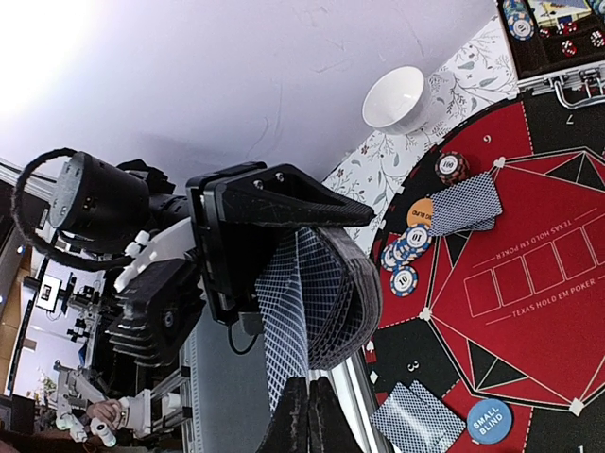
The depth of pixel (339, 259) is 0.130 m.
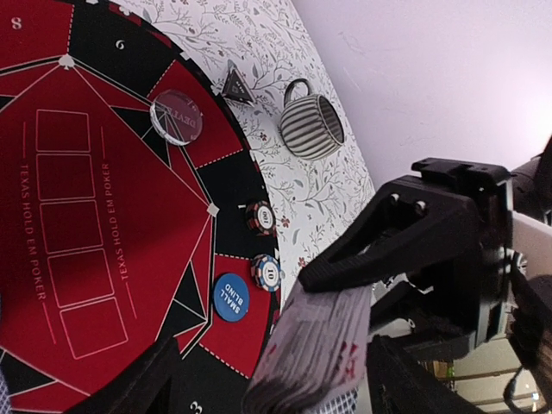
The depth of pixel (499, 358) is 3.103 m.
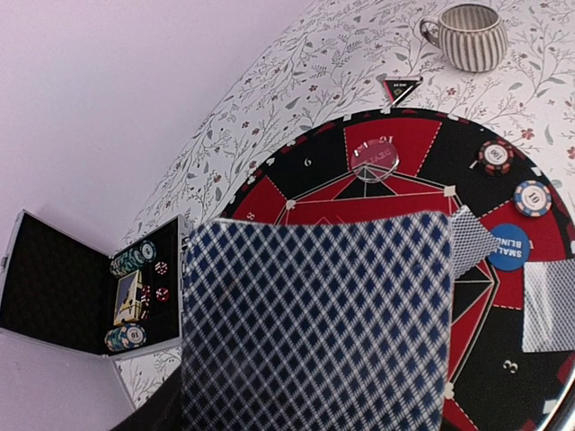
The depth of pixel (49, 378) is 0.359 m.
